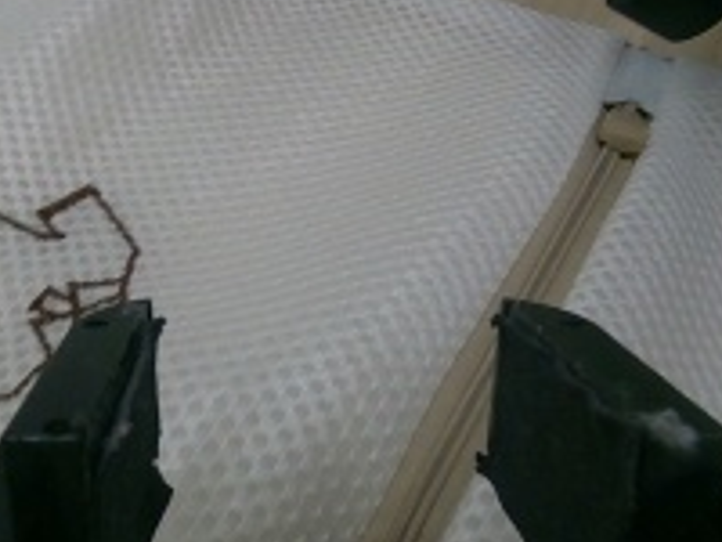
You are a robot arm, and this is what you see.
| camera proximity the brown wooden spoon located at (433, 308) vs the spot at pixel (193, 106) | brown wooden spoon not found |
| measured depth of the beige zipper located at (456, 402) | 157 mm |
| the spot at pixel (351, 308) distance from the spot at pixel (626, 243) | 62 mm |
